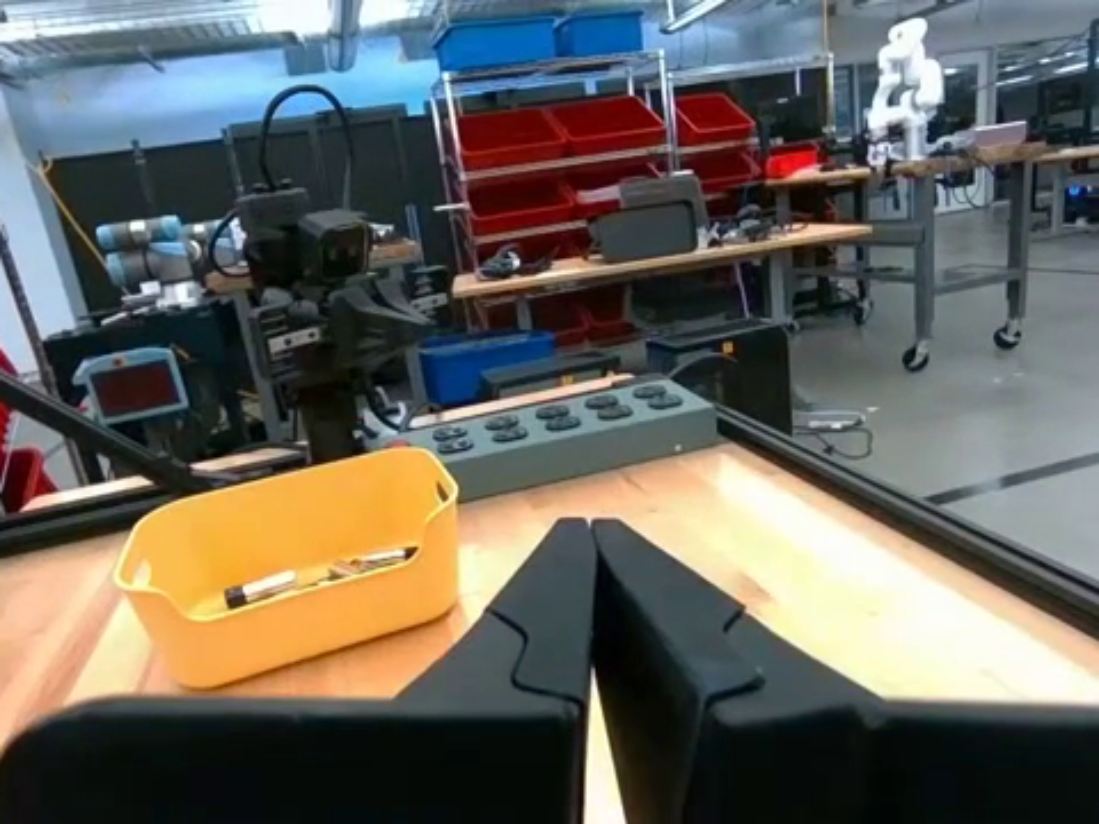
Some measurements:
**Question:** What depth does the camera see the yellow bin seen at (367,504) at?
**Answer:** 0.554m.

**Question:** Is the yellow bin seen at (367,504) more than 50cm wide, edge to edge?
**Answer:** No.

